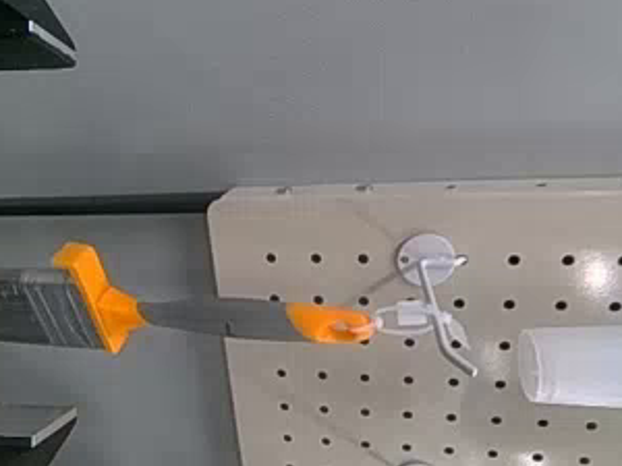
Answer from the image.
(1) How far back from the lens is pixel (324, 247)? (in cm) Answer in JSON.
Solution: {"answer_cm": 27.8}
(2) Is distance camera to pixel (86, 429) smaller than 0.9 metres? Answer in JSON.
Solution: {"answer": true}
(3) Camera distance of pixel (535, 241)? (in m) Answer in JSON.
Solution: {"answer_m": 0.258}
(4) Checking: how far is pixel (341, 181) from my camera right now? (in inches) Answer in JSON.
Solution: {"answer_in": 11.4}
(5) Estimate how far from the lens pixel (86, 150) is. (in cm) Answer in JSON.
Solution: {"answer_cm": 31.1}
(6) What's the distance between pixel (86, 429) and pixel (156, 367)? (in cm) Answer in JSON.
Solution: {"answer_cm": 11.7}
